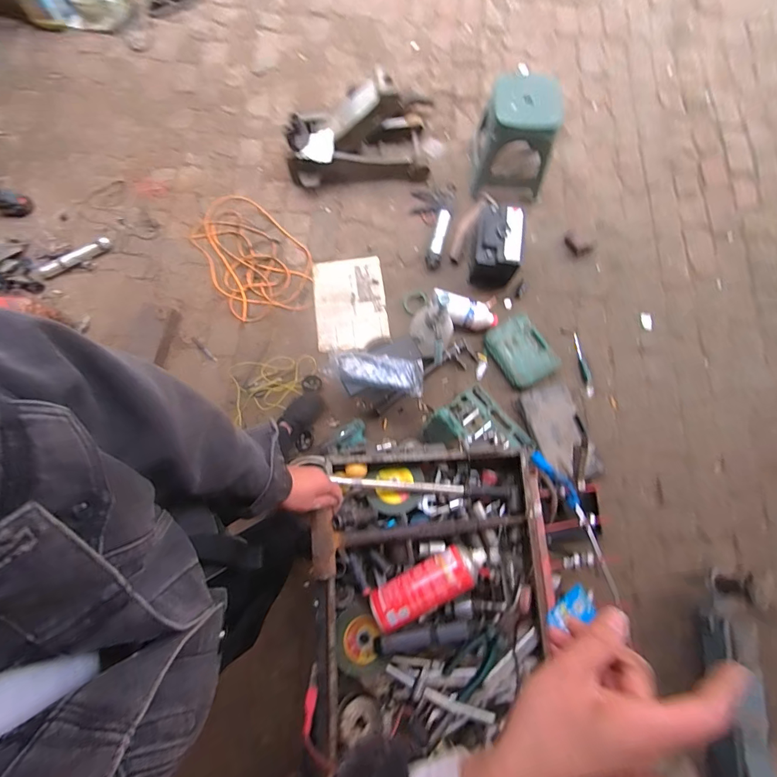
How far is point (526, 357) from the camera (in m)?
1.42
